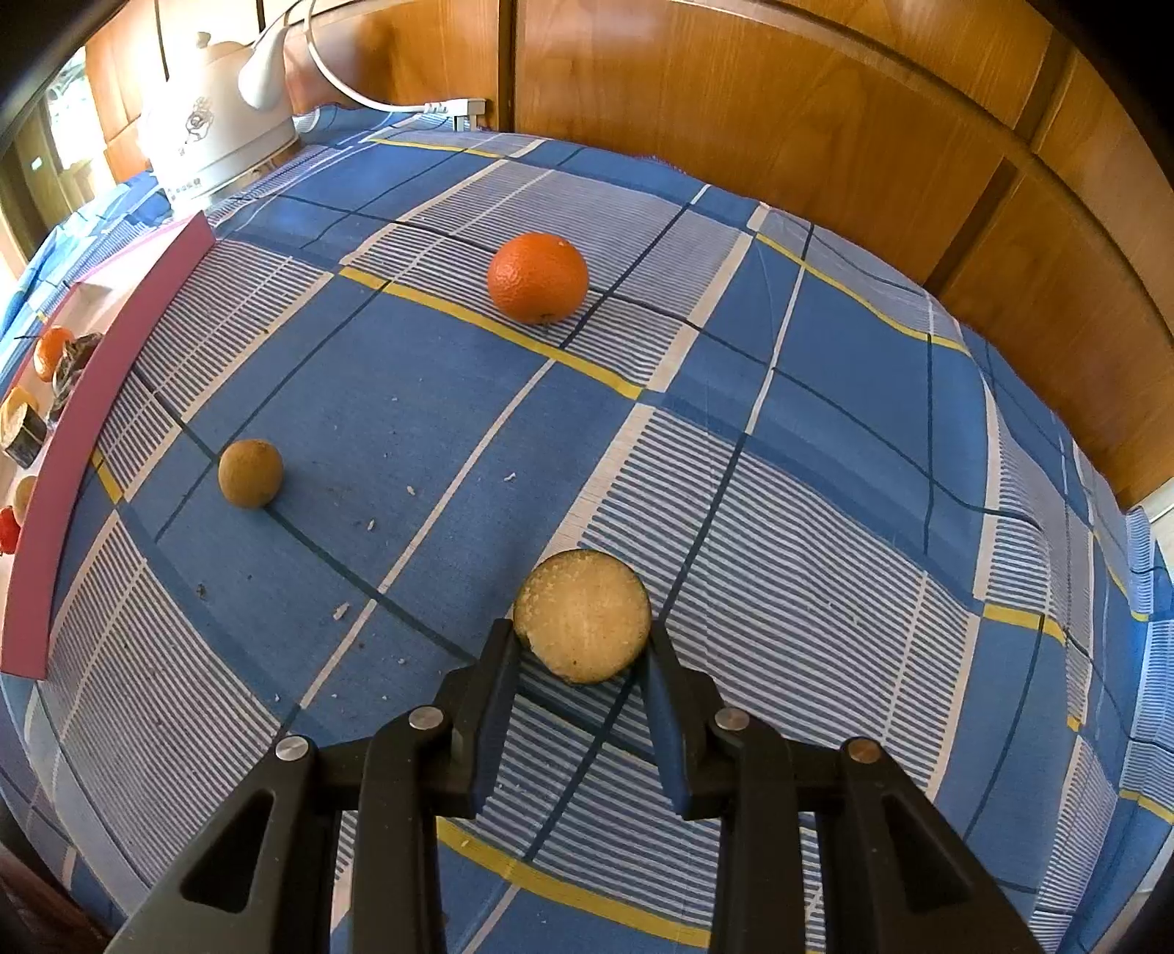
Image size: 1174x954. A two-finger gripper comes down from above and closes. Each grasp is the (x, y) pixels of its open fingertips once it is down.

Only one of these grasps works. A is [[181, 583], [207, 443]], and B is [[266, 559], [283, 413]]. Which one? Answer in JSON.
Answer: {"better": "B", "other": "misses"}

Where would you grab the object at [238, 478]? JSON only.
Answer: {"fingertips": [[220, 535], [302, 432]]}

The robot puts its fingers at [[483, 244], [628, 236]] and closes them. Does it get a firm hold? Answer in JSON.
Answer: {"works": false, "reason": "misses"}

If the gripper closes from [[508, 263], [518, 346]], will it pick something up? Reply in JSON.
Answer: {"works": true}

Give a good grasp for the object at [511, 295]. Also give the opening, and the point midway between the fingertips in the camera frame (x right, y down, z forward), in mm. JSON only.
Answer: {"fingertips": [[448, 313], [621, 294]], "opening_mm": 70, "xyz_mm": [-16, -84, 164]}

